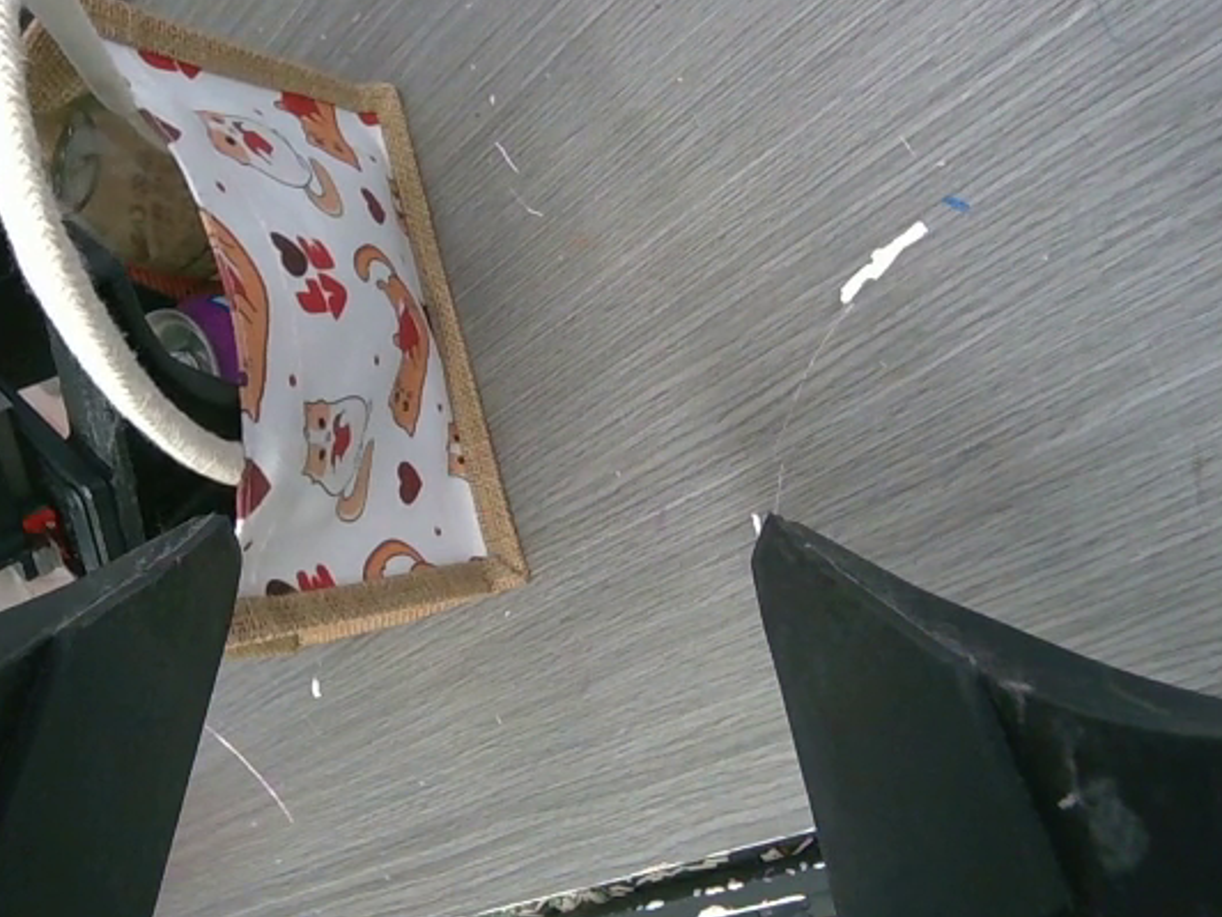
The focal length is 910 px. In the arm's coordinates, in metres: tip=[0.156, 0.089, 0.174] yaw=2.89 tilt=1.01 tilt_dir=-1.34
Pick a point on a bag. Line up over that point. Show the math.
Bag: at (373, 509)
Going straight down, the gripper lands at: (819, 479)
Offset right in the picture ≈ -0.129 m
Offset up in the picture ≈ -0.012 m
Picture right, in the arm's axes = (cos(yaw), sin(yaw)) = (cos(2.89), sin(2.89)) = (-0.969, 0.249)
Picture up, in the arm's axes = (-sin(yaw), cos(yaw)) = (-0.249, -0.969)
Move = offset right × picture right + offset up × picture up = -0.129 × (-0.969, 0.249) + (-0.012) × (-0.249, -0.969) = (0.128, -0.020) m
New position = tip + move = (0.156, 0.089) + (0.128, -0.020) = (0.284, 0.069) m
Distance to move = √(0.128² + (-0.020)²) = 0.130 m
Lined up before moving (within 0.02 m)? 0.130 ≥ 0.02, so no
